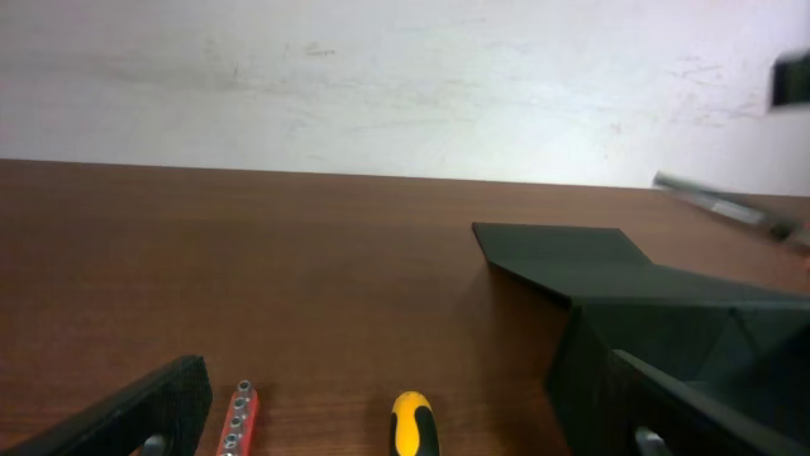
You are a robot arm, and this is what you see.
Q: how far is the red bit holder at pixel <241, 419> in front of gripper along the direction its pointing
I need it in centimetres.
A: 10.1 cm
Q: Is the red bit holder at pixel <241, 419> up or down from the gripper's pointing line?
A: down
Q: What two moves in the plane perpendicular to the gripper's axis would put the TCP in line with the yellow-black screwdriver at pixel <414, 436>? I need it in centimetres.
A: right 0.5 cm; down 13.7 cm
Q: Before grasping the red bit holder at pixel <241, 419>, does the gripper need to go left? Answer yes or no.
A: yes
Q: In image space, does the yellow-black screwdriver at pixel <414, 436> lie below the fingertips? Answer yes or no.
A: yes
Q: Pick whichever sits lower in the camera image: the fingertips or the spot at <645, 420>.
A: the spot at <645, 420>
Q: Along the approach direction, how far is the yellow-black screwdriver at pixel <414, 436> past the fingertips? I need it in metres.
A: 0.087 m
